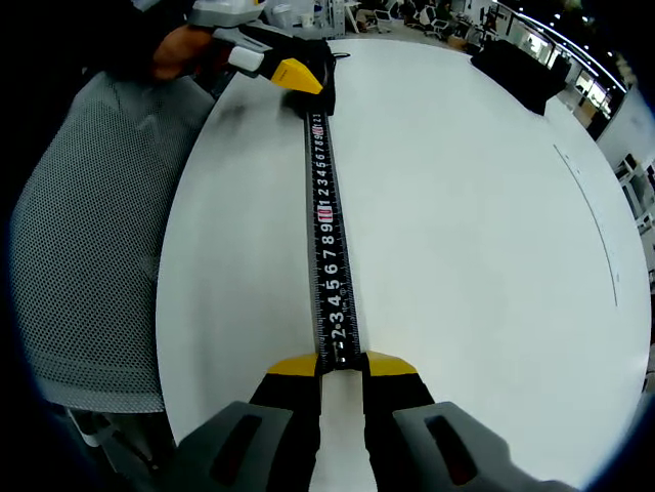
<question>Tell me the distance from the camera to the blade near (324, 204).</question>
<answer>0.150 metres</answer>
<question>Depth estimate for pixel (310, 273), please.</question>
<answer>0.141 metres</answer>
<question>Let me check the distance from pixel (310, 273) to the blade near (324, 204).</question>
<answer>0.049 metres</answer>
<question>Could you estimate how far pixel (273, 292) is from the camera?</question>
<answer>0.142 metres</answer>
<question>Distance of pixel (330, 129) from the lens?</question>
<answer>0.200 metres</answer>
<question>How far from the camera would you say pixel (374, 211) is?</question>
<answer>0.162 metres</answer>
